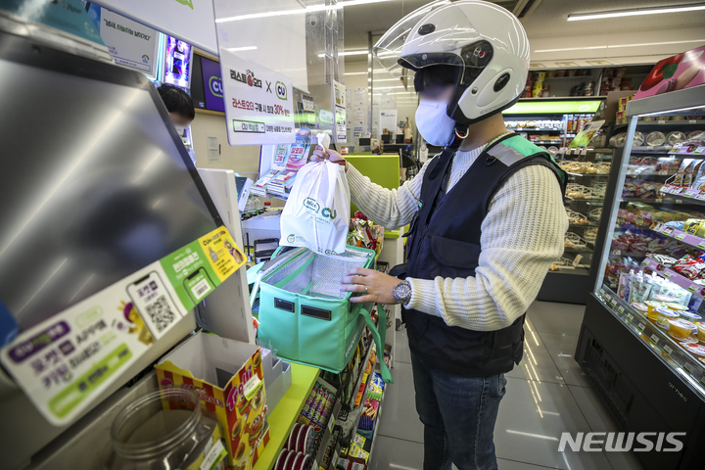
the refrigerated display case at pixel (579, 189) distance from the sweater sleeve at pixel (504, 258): 267.6 cm
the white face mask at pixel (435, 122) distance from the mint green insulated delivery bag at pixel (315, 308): 60.2 cm
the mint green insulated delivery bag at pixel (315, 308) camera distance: 93.3 cm
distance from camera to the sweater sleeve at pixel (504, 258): 79.0 cm
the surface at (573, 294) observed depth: 281.7 cm
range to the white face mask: 98.1 cm
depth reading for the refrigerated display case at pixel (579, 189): 293.7 cm
